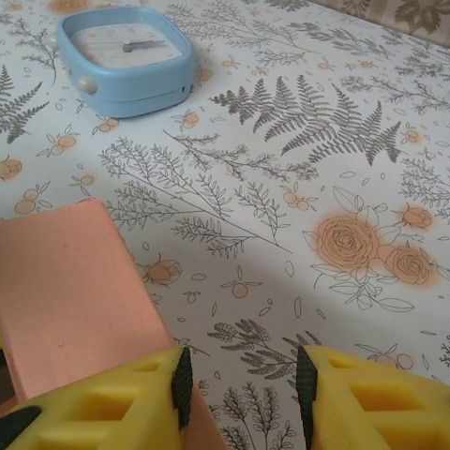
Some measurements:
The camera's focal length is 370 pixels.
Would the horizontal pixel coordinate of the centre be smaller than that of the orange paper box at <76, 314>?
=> no
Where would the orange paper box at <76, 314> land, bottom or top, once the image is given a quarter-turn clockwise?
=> top
